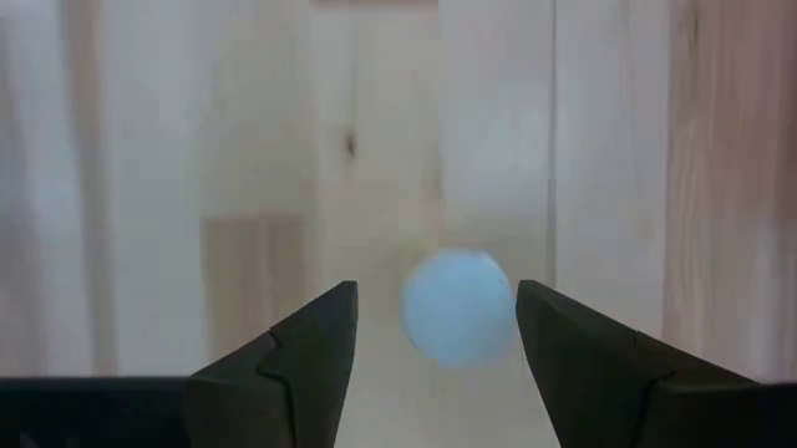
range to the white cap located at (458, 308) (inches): 3.9
